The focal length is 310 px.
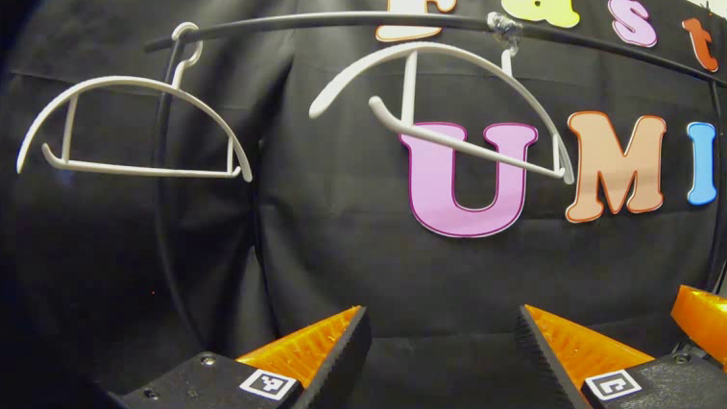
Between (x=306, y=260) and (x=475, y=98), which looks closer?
(x=475, y=98)

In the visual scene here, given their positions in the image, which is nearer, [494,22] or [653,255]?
[494,22]

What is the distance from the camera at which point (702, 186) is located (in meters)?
0.444

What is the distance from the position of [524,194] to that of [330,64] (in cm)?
55.1

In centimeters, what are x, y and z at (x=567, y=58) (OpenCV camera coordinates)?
(45.9, -38.9, 52.1)

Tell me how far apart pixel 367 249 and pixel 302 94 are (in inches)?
16.08

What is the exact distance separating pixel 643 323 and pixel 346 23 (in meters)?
0.971

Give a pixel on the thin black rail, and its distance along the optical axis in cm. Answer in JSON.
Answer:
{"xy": [427, 21], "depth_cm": 24.5}

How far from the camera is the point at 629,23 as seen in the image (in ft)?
1.540

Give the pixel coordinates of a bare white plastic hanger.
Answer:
(134, 132)

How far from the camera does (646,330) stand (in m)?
0.489

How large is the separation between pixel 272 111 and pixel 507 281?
2.205 feet

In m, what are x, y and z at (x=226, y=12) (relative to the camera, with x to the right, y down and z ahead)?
(-0.300, -0.388, 0.441)

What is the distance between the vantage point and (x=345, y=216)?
0.654 metres

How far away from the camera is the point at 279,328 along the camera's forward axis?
671mm

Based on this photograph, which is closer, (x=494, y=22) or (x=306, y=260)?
(x=494, y=22)

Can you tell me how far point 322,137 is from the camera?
65.7 cm

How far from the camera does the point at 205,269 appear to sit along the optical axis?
52.7cm

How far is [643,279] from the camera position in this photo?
0.521 meters
